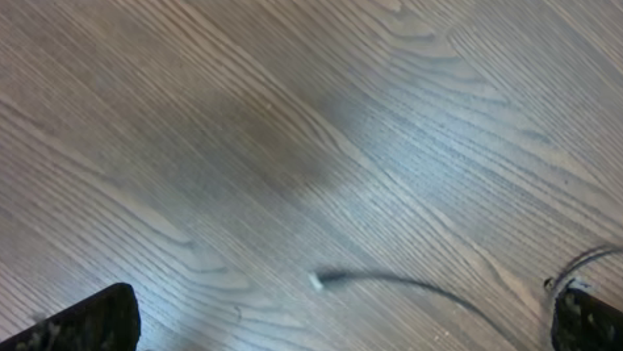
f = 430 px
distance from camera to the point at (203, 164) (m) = 0.389
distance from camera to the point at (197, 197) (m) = 0.393
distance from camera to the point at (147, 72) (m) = 0.379
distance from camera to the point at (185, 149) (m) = 0.387
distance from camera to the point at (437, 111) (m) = 0.379
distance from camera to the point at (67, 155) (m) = 0.390
